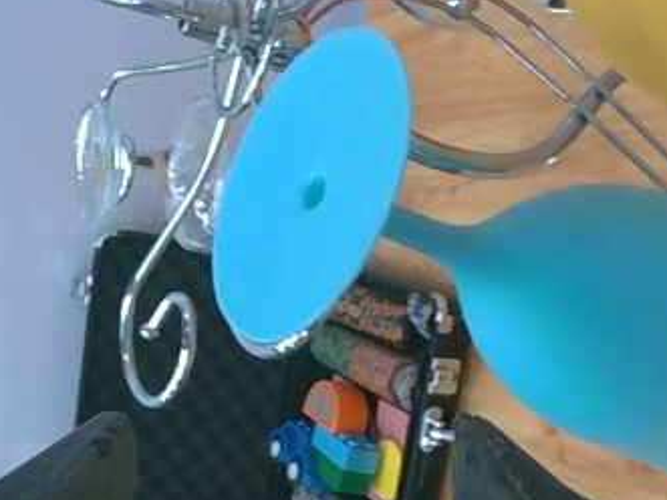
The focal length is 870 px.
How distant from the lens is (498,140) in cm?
67.7

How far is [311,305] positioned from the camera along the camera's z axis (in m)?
0.187

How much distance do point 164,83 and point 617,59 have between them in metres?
0.681

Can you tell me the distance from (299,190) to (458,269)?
0.051 metres

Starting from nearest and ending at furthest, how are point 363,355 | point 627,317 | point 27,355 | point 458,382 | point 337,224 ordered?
point 337,224 → point 627,317 → point 458,382 → point 363,355 → point 27,355

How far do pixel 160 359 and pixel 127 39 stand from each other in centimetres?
30.8

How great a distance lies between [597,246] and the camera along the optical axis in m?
0.234

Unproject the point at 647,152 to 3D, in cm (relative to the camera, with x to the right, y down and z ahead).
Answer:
(19.5, -6.0, 54.8)

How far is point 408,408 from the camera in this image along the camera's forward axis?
681 millimetres

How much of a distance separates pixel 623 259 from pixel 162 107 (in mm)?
698

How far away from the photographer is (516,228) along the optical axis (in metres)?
0.236

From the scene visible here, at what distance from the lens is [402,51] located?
81.7 cm

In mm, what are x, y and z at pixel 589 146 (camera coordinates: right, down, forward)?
(172, -68, 593)

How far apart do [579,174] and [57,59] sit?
19.30 inches

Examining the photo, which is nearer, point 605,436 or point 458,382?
point 605,436

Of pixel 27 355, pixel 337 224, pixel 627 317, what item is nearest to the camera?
pixel 337 224

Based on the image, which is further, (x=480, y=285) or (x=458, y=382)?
(x=458, y=382)

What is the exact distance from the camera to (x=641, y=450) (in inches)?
10.12

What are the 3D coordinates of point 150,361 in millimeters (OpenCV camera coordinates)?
(-178, 110, 832)

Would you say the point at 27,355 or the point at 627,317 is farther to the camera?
the point at 27,355

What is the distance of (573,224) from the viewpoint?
237 mm

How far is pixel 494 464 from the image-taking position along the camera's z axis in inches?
4.35

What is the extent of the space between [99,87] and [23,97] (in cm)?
7.1
